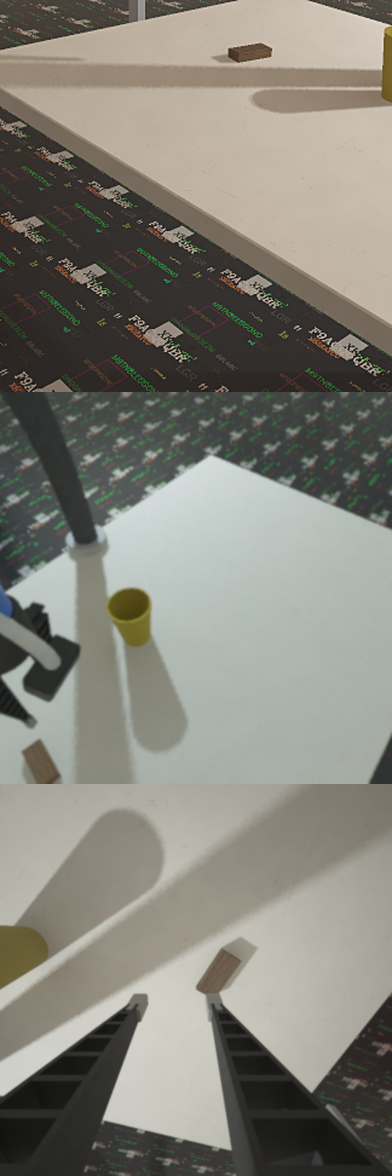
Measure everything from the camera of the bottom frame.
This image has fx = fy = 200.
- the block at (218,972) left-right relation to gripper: Right
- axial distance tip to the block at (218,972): 0.106 m
